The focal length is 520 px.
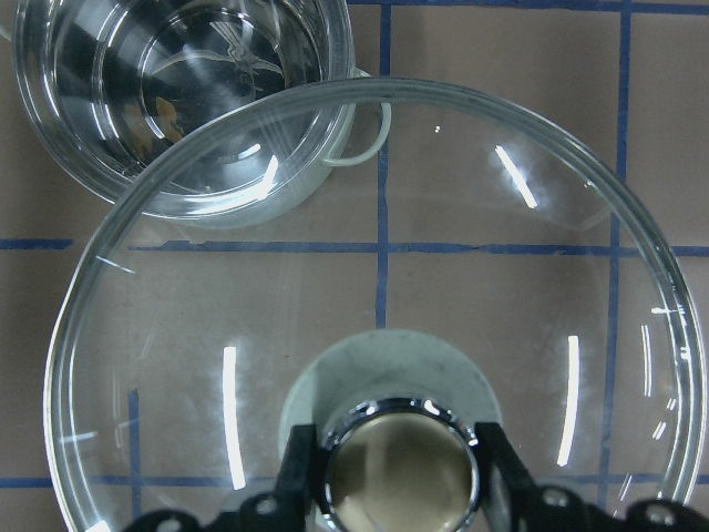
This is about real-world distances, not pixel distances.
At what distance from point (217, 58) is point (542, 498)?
44.1 centimetres

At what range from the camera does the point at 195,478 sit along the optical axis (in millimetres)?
513

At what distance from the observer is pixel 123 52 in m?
0.432

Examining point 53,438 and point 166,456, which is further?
point 166,456

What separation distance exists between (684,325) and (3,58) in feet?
1.901

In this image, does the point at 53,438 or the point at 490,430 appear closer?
the point at 490,430

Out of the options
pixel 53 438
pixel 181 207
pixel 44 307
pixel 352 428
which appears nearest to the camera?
pixel 352 428

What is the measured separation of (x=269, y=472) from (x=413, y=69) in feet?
1.378

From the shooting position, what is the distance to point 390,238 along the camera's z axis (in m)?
0.504

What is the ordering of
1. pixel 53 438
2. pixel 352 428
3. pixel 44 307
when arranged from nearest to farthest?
1. pixel 352 428
2. pixel 53 438
3. pixel 44 307

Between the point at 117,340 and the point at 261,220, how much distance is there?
0.214 metres

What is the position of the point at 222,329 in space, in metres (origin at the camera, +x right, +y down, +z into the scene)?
(-0.132, 0.062, 0.505)

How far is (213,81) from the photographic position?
0.453 metres

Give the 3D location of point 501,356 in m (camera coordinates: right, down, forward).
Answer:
(0.144, 0.090, 0.514)

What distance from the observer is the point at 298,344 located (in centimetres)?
50.8

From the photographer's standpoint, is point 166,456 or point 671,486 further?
point 166,456

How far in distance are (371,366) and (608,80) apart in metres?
0.464

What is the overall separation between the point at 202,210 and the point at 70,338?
0.192 meters

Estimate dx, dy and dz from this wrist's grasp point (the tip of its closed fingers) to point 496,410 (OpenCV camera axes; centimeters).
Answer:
(3.2, -1.2, 0.2)

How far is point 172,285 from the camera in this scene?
50.1 cm

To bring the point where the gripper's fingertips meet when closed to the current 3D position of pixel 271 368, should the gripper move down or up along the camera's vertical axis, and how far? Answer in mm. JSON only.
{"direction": "down", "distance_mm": 43}

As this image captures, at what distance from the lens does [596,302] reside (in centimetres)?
51.4

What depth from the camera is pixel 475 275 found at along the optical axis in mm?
508

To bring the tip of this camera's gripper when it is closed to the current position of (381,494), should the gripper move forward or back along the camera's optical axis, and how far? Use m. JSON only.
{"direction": "back", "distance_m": 0.020}

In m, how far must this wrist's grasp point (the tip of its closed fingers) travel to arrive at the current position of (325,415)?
0.024

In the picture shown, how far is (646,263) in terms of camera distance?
19.6 centimetres

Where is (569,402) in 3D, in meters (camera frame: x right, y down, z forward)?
(0.215, 0.138, 0.519)
